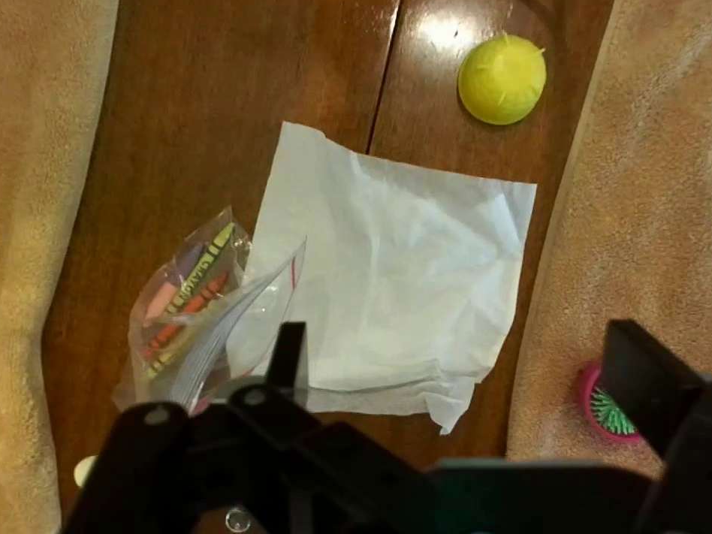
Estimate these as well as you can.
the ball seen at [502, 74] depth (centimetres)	35.1
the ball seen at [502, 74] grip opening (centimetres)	5.5
